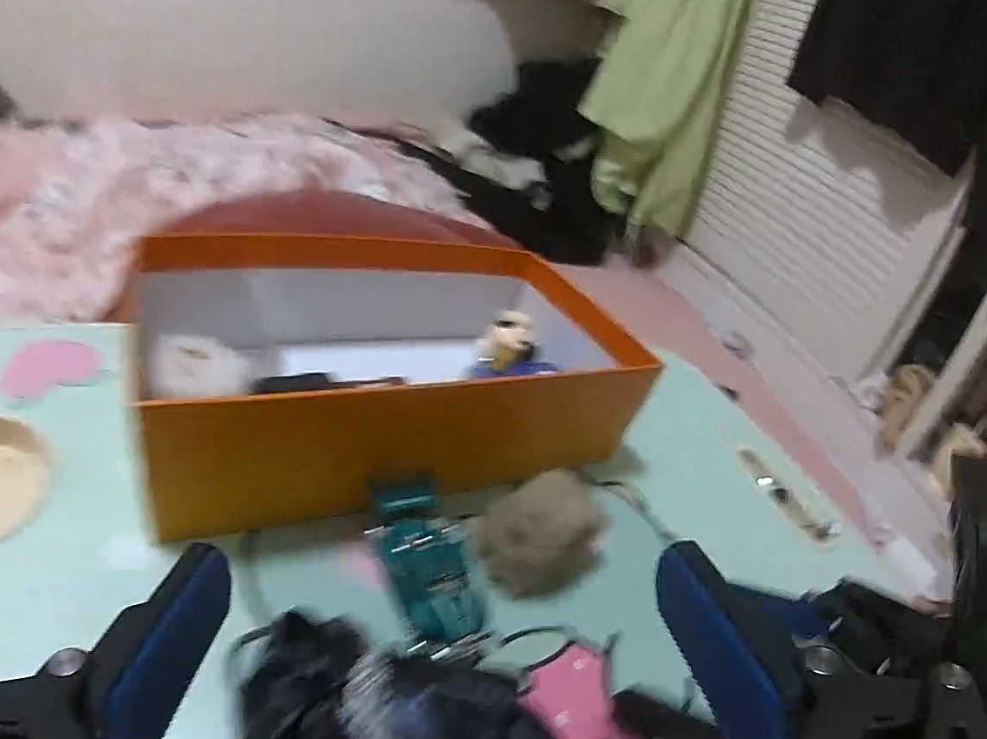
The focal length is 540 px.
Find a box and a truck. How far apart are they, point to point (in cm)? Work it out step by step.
Box: pixel (392, 414), depth ≈ 19.0 cm
Truck: pixel (429, 570), depth ≈ 18.2 cm
Offset in the image plane ≈ 5.6 cm
Depth offset = 19.0 − 18.2 = 0.8 cm
Total distance = √(offset in the image plane² + depth offset²) = √(5.6² + 0.8²) = 5.7 cm
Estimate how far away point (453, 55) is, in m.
1.296
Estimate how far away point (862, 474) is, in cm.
74.5
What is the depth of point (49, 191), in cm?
56.4
